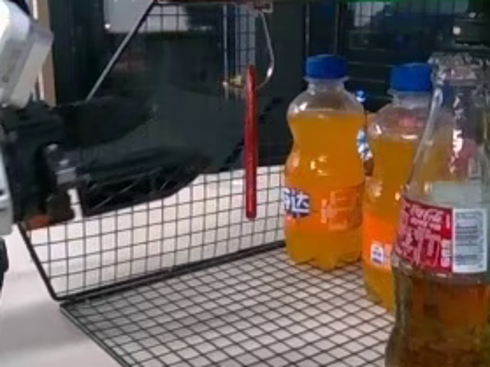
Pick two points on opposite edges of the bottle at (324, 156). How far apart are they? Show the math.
Physical size ≈ 15.8 cm
Endpoints: (319, 265), (329, 55)
Size in pixels = √((329 − 319)² + (265 − 55)²) = 210 px
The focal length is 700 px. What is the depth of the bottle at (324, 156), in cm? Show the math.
Distance from the camera = focal length × physical size / size in pixels = 700 × 15.8 / 210 = 52.7 cm
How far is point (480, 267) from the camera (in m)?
0.330
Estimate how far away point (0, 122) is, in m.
0.336
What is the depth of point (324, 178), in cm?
51.0
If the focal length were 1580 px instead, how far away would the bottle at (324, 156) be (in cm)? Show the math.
Distance from the camera = focal length × physical size / size in pixels = 1580 × 15.8 / 210 = 118.9 cm
